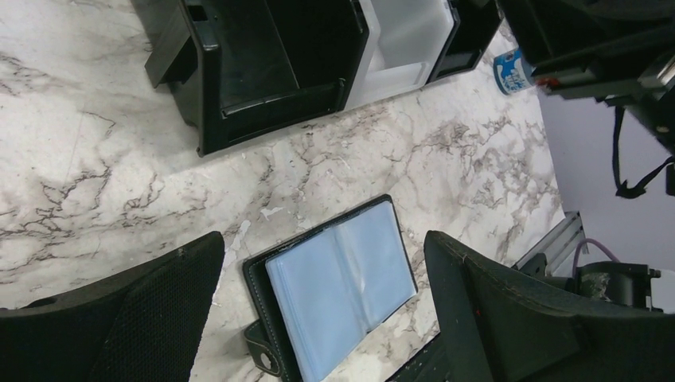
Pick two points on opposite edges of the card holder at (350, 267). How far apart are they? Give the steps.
Real size ≈ 10.0 cm
Opposite edges: (300, 234), (354, 346)
Apparent size = √((354 − 300)² + (346 − 234)²) = 124 px
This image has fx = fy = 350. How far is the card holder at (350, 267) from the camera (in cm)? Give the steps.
Distance = focal length × real size / apparent size = 350 × 10.0 / 124 = 28.2 cm
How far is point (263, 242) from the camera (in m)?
0.246
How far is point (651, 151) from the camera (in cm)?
58.5
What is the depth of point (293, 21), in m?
0.258
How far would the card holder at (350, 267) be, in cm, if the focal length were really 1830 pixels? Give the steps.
Distance = focal length × real size / apparent size = 1830 × 10.0 / 124 = 147.6 cm
